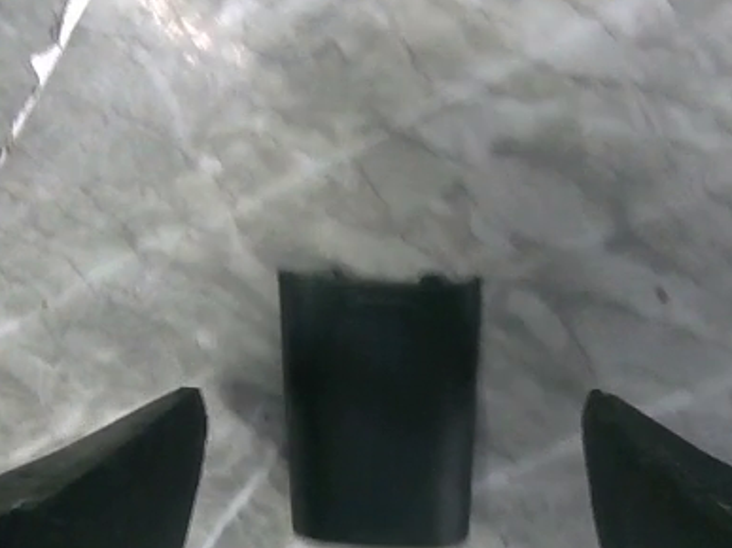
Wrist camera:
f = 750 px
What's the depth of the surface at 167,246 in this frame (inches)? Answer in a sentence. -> In camera coordinates, the surface at 167,246 has a depth of 5.9 in.
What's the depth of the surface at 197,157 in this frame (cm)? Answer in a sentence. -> Relative to the camera, the surface at 197,157 sits at a depth of 14.1 cm.
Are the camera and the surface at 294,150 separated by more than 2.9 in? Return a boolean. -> True
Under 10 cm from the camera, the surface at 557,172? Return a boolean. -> False
